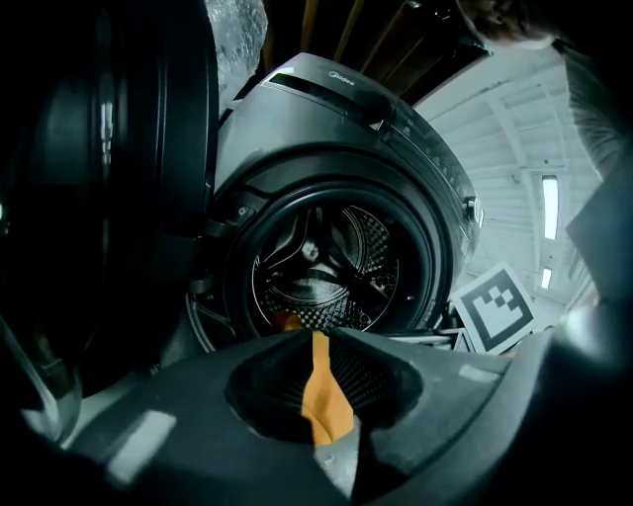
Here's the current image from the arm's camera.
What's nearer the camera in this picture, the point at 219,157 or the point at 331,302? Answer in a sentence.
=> The point at 219,157 and the point at 331,302 differ in depth, and the closer of them is the point at 219,157.
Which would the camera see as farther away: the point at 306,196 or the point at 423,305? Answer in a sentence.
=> From the camera's viewpoint, the farther of the point at 306,196 and the point at 423,305 is the point at 423,305.
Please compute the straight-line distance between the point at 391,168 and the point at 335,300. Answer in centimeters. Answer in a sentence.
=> The vector from the point at 391,168 to the point at 335,300 has a length of 64 centimeters.
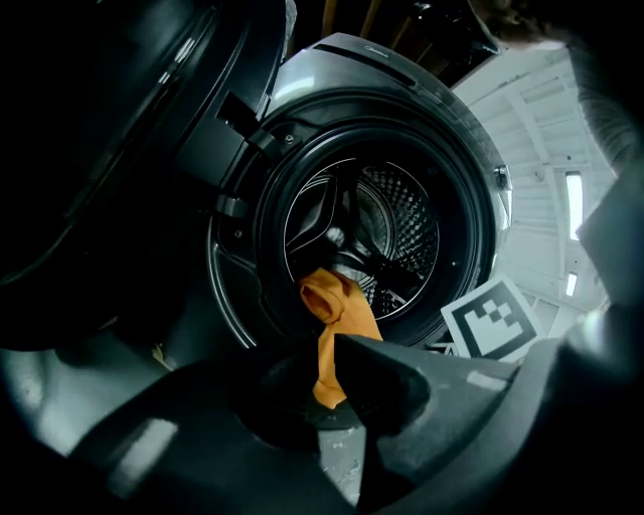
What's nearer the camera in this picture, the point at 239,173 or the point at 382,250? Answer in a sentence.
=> The point at 239,173 and the point at 382,250 differ in depth, and the closer of them is the point at 239,173.
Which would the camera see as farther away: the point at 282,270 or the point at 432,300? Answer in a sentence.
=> From the camera's viewpoint, the farther of the point at 282,270 and the point at 432,300 is the point at 432,300.
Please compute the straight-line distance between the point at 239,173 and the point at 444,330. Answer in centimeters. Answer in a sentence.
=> The vector from the point at 239,173 to the point at 444,330 has a length of 45 centimeters.
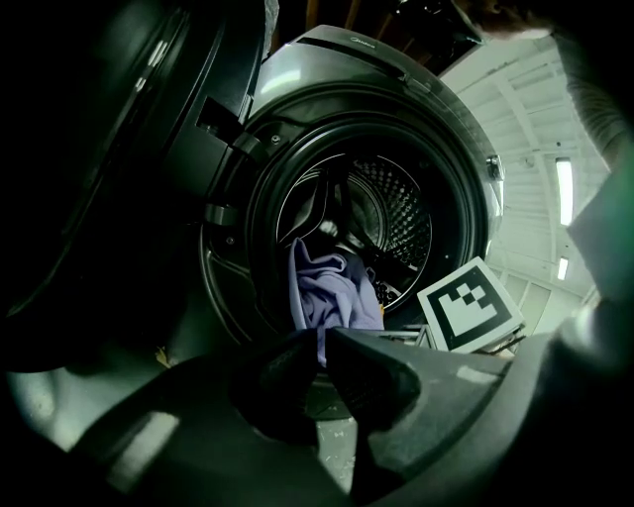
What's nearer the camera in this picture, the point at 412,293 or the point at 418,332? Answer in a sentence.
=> The point at 412,293 and the point at 418,332 differ in depth, and the closer of them is the point at 418,332.
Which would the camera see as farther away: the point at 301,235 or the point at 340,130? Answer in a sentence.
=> From the camera's viewpoint, the farther of the point at 301,235 and the point at 340,130 is the point at 301,235.
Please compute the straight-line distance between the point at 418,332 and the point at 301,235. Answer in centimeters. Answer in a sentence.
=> The vector from the point at 418,332 to the point at 301,235 has a length of 54 centimeters.
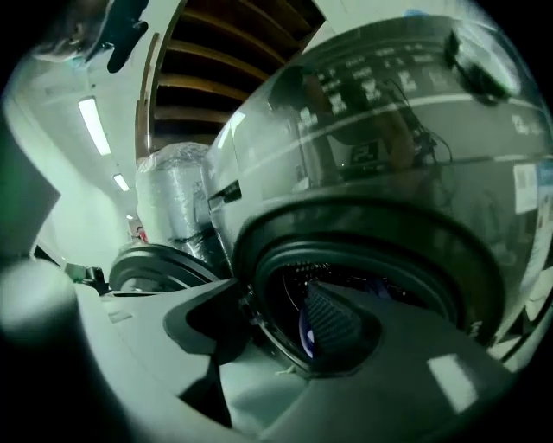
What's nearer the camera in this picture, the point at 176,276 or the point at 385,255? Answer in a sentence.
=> The point at 176,276 and the point at 385,255 differ in depth, and the closer of them is the point at 385,255.
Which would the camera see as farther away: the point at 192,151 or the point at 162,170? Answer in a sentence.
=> From the camera's viewpoint, the farther of the point at 192,151 and the point at 162,170 is the point at 192,151.
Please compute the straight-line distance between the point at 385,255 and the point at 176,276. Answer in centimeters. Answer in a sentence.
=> The vector from the point at 385,255 to the point at 176,276 has a length of 37 centimeters.
